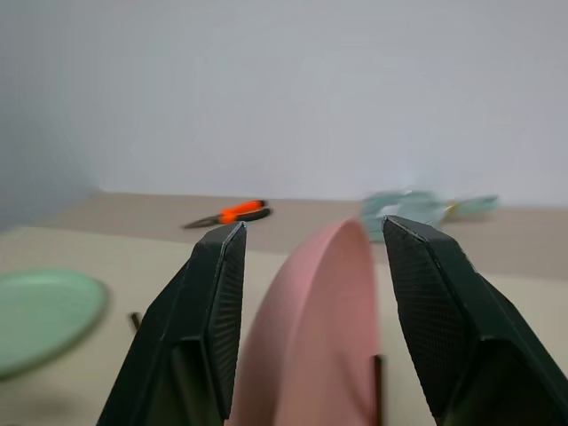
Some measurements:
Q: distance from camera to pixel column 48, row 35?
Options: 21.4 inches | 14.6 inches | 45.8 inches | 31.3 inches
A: 31.3 inches
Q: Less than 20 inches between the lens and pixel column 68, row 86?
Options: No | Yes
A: No
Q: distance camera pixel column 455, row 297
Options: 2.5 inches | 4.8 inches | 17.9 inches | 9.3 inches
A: 2.5 inches
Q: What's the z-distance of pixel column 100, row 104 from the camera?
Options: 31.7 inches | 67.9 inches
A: 31.7 inches
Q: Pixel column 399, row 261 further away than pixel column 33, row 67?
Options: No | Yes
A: No
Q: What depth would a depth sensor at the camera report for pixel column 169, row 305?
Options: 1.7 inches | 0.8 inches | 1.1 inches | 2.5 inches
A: 2.5 inches
